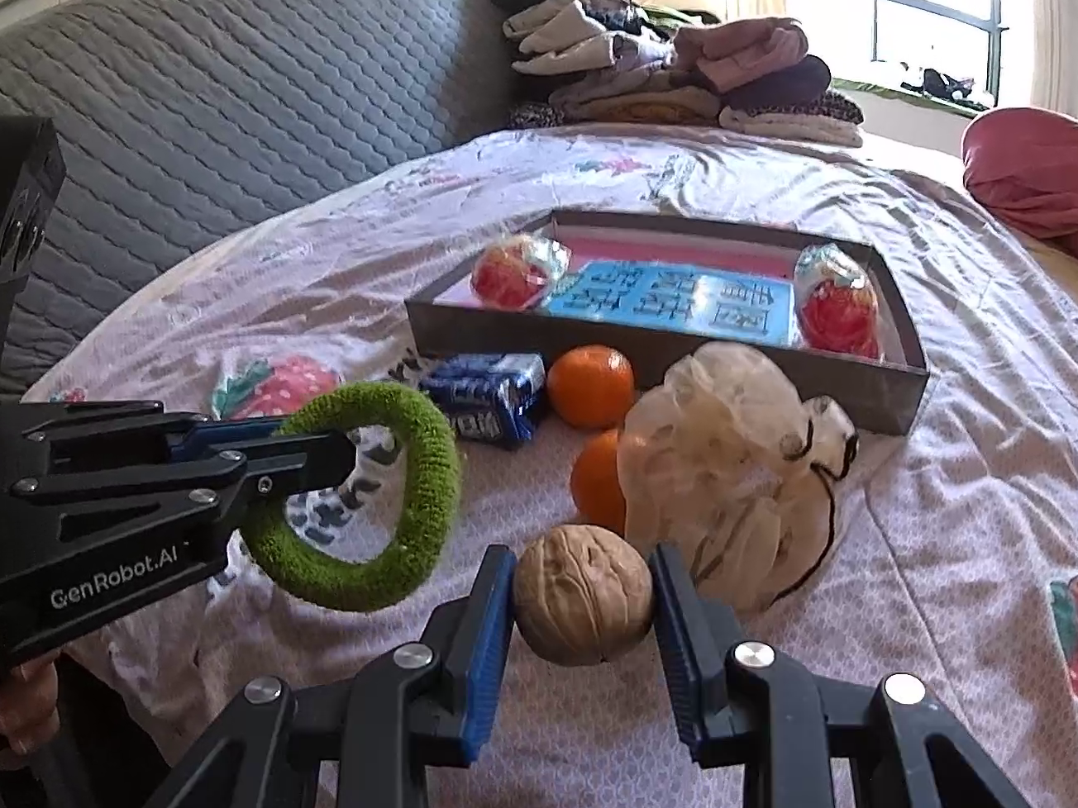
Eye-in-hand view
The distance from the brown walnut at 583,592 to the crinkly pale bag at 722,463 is 7.4 cm.
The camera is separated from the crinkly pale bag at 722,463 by 15.5 cm.
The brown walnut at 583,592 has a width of 3.0 cm.
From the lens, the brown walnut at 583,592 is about 9.9 cm away.
